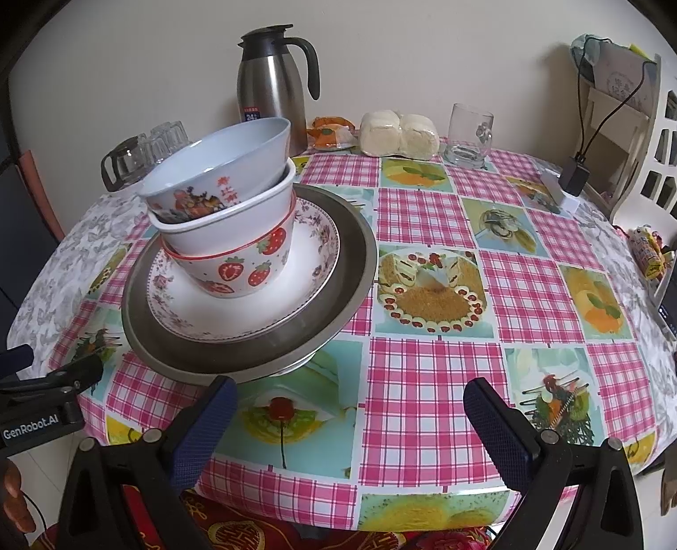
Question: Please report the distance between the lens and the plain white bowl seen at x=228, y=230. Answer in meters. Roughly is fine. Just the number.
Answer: 0.15

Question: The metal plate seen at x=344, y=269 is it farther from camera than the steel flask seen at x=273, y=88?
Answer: no

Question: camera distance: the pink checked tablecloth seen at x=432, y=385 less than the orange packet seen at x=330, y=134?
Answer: yes

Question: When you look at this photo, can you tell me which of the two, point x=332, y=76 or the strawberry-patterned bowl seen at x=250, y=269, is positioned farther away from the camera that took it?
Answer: point x=332, y=76

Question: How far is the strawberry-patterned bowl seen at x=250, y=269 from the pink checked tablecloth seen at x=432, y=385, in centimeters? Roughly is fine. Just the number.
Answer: 16

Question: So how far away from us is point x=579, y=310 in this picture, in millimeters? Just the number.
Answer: 228

